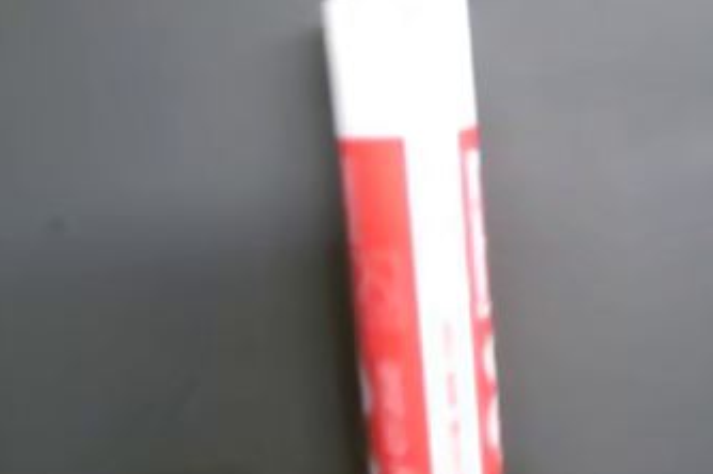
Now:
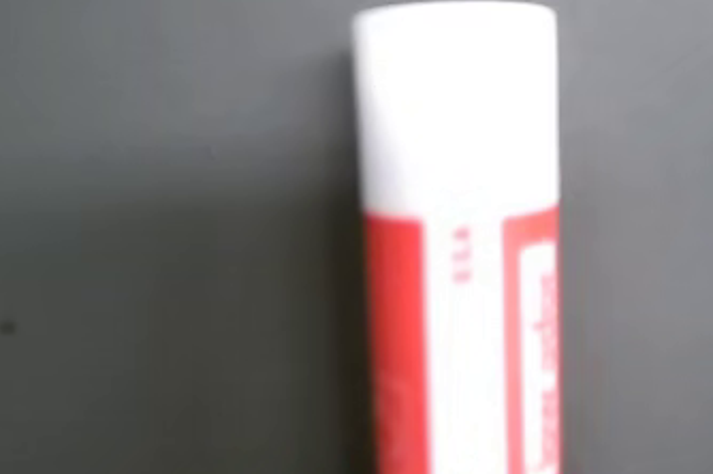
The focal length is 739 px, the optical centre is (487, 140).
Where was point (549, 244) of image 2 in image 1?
[477, 152]
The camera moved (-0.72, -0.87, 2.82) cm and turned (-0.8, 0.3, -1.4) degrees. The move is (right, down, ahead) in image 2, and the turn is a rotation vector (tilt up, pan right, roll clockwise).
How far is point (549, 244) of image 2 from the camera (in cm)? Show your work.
Match in image 1: (477, 152)
Lens distortion: small
Without the rotation = (477, 152) rotated by (0.8, -0.3, 1.4) degrees = (473, 141)
Disparity in y = 141 - 244 = -103 px
Pixels from centre = 141 - 140 = 1 px
Depth = (focal length × move down - pixels from centre × move ahead) / disparity = (739 × (-0.87) - 1 × 2.82) / (-103) = (-642.93 - 2.82) / (-103) = -645.75 / (-103) = 6.3 cm
